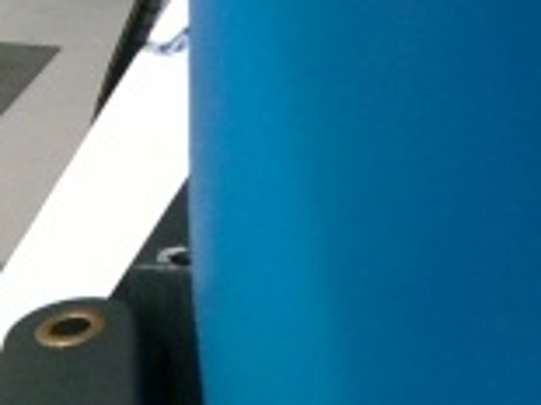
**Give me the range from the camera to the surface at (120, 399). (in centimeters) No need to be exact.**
7

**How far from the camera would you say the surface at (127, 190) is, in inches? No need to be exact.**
11

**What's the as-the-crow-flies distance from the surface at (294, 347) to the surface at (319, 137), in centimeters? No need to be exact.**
2

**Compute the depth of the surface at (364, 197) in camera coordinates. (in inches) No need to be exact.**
2

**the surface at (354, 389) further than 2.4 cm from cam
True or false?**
true

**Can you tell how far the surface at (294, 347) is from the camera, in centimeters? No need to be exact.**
6

